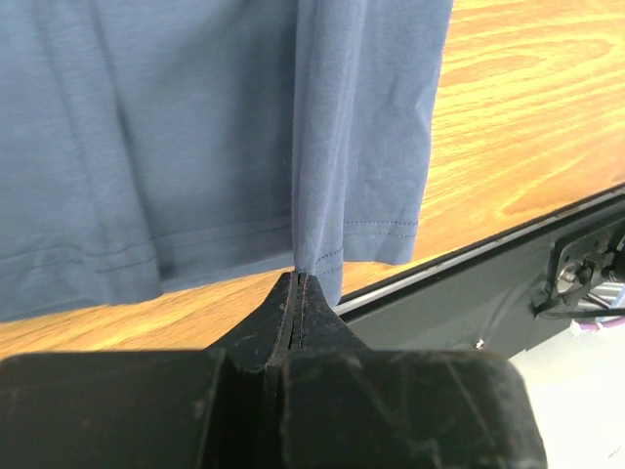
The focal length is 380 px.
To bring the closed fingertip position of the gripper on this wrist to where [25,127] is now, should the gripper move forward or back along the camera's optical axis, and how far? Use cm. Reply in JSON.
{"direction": "back", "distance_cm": 2.1}

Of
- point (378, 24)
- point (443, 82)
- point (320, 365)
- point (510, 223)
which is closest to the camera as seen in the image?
point (320, 365)

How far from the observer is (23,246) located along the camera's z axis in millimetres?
142

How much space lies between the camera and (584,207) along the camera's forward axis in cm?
31.6

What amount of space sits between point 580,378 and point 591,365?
0.064 ft

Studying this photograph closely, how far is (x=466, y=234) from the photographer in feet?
0.84

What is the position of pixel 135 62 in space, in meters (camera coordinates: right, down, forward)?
(-0.064, -0.064, 0.135)

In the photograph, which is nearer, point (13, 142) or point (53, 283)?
point (13, 142)

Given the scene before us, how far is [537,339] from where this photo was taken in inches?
14.37

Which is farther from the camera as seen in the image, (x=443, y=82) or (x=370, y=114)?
(x=443, y=82)

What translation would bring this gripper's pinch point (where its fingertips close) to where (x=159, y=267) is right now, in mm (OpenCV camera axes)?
(-59, -5, 10)

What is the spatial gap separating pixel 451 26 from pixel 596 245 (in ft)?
0.85

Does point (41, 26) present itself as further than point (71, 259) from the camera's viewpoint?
No

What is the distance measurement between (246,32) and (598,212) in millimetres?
333

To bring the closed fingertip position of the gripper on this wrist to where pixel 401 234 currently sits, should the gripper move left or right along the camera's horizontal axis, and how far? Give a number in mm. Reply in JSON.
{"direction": "right", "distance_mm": 49}

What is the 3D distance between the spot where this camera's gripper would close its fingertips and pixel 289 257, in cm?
3.0

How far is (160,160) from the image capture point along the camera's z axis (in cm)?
15.2

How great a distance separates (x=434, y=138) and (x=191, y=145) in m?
0.13

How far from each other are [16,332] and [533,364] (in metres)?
0.42

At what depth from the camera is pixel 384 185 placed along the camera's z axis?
18.0 centimetres

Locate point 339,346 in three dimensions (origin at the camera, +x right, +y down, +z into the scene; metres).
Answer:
(0.005, 0.022, 0.079)

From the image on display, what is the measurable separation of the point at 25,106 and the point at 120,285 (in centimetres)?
7.1

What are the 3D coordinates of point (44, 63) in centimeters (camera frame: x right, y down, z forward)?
(-8.8, -5.8, 12.4)

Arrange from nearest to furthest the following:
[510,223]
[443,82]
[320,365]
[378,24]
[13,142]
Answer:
[320,365] < [13,142] < [378,24] < [443,82] < [510,223]

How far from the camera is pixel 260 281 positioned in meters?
0.20

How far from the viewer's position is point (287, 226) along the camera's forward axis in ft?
0.56

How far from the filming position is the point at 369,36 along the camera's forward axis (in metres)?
0.15
